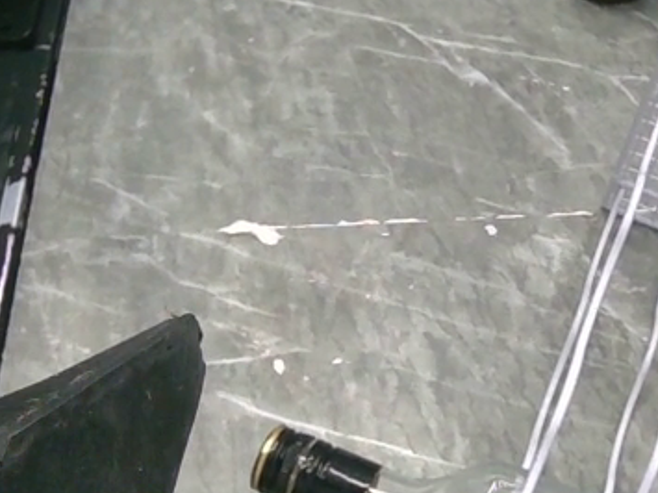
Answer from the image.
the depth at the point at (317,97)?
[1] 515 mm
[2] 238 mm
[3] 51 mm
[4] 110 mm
1
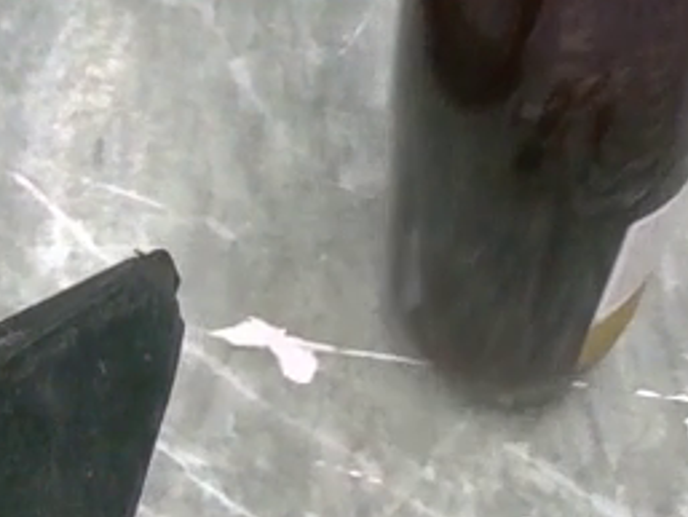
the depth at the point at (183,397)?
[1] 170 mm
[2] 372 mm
2
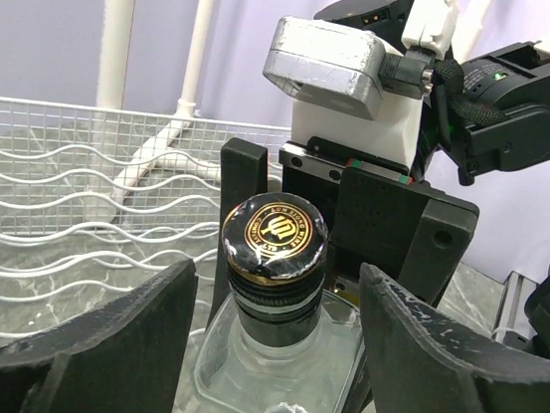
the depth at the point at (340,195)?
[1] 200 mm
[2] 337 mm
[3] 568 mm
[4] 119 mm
1
